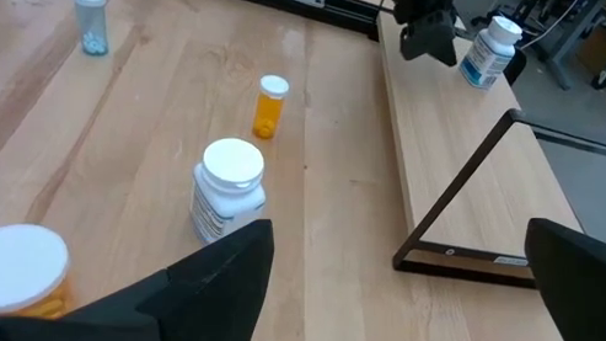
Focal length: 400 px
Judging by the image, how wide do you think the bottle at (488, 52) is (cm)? 5.5
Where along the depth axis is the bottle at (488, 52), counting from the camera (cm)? 51.5
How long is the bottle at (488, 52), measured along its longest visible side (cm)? 9.3
